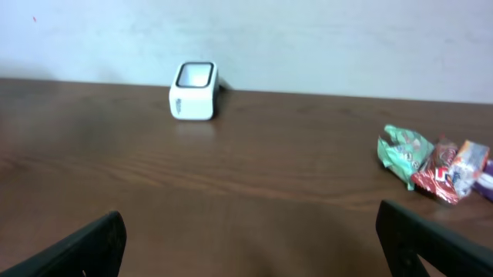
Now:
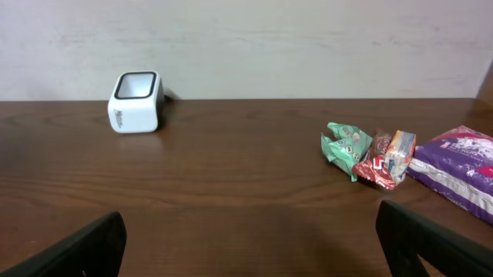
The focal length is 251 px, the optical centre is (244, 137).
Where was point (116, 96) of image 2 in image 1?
[177, 84]
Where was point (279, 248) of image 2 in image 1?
[328, 248]
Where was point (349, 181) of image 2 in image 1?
[404, 189]
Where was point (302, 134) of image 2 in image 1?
[355, 134]
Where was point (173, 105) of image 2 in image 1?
[226, 95]
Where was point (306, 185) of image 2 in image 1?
[357, 187]
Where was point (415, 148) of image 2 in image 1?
[487, 162]
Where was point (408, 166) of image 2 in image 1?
[476, 181]
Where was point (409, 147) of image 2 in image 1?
[480, 161]
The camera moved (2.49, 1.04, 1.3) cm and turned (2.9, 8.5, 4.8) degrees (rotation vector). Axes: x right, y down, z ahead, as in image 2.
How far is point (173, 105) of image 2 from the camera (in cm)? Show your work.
Match in image 1: (226, 95)
Lens distortion: small
Without the rotation = (226, 95) rotated by (-2.9, -8.5, -4.8) degrees = (185, 110)
Parallax in x = 185 − 173 = 12 px
Pixels from centre = 185 − 244 = -59 px
Depth = (focal length × move right − pixels from centre × move ahead) ÷ parallax = (251 × 2.49 − (-59) × 1.3) ÷ 12 = (624.99 − (-76.7)) ÷ 12 = 701.69 ÷ 12 = 58.5 cm
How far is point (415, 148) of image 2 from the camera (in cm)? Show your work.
Match in image 1: (487, 162)
Lens distortion: small
Without the rotation = (487, 162) rotated by (-2.9, -8.5, -4.8) degrees = (426, 154)
Parallax in x = 426 − 415 = 11 px
Pixels from centre = 426 − 244 = 182 px
Depth = (focal length × move right − pixels from centre × move ahead) ÷ parallax = (251 × 2.49 − 182 × 1.3) ÷ 11 = (624.99 − 236.6) ÷ 11 = 388.39 ÷ 11 = 35.3 cm
